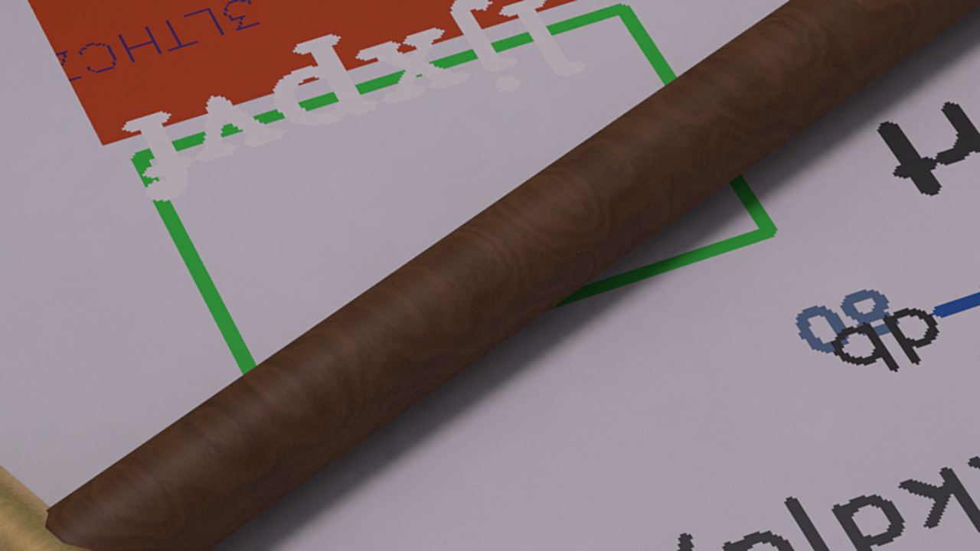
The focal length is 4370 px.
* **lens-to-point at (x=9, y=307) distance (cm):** 91.1
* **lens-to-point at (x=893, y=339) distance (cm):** 89.6
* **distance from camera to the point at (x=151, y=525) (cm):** 83.8
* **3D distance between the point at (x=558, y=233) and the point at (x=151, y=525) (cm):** 10.9
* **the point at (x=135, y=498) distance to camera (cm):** 83.9
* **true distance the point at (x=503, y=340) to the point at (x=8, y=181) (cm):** 12.2
